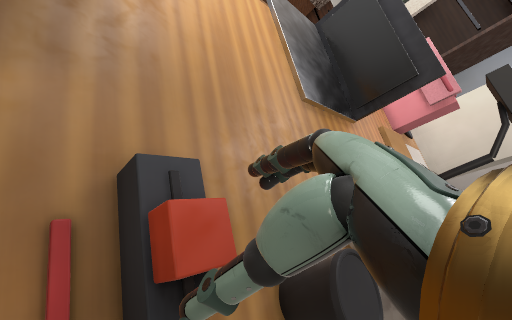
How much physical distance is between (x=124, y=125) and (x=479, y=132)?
1912 mm

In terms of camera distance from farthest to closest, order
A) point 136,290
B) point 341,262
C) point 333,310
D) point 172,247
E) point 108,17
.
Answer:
point 108,17 → point 341,262 → point 333,310 → point 136,290 → point 172,247

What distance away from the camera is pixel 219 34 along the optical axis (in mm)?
450

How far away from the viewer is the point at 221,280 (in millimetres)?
97

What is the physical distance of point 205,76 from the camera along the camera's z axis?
373 millimetres

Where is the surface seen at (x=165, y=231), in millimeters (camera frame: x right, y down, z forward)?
(-59, 47, 159)

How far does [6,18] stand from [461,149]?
6.499 ft

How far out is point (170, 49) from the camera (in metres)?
0.344

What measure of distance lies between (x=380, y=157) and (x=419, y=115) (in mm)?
1306

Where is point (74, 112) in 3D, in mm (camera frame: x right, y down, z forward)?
(-167, -44, 223)

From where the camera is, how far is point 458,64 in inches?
99.60

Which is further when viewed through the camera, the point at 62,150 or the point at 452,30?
the point at 452,30

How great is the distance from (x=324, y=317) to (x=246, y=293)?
205 mm

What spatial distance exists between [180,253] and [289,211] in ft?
0.335

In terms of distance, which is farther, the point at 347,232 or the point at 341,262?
the point at 341,262

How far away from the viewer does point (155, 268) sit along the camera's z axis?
165 mm

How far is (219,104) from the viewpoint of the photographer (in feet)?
1.212

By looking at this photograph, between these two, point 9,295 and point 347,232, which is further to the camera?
point 9,295

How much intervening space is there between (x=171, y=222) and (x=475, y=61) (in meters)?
3.536

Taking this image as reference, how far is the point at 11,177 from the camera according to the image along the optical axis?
0.176 m

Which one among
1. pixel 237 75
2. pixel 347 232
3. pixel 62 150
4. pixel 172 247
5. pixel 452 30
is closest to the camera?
pixel 347 232

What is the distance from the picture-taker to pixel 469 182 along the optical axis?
3.361 m

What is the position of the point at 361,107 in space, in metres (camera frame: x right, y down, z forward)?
(0.332, -0.165, 0.765)
